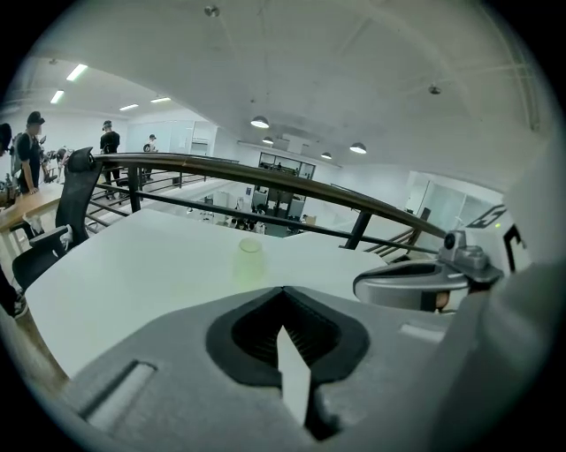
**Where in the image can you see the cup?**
<249, 260>

